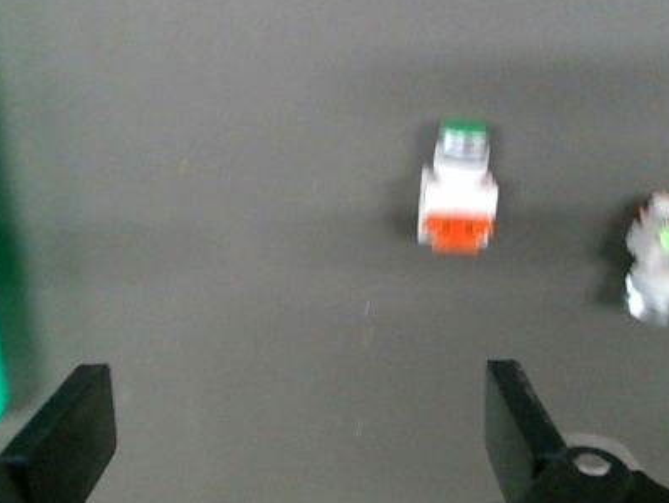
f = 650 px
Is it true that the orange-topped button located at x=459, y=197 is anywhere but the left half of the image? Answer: Yes.
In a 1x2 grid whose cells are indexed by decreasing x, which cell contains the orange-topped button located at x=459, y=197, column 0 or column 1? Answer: Column 0.
